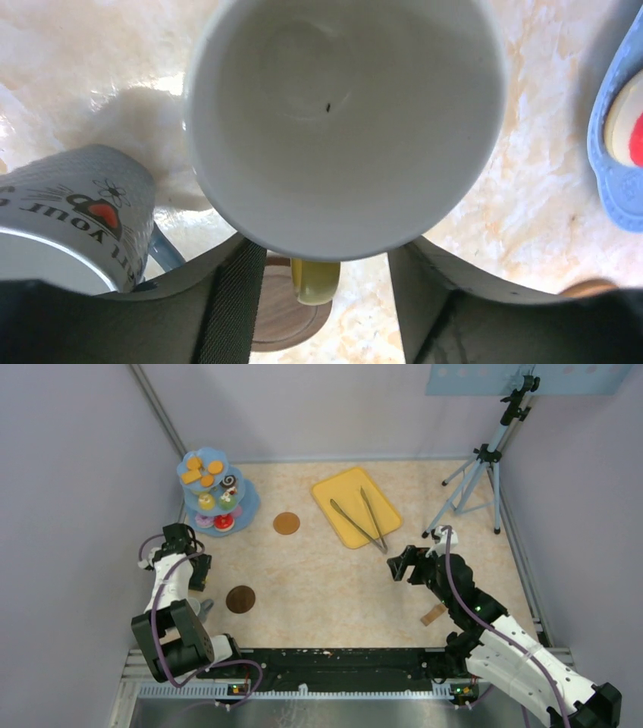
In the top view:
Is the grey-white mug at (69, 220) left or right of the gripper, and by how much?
Left 3.2 in.
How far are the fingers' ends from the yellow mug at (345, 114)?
Roughly 2.0 in.
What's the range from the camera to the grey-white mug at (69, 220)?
Roughly 4.0 in.
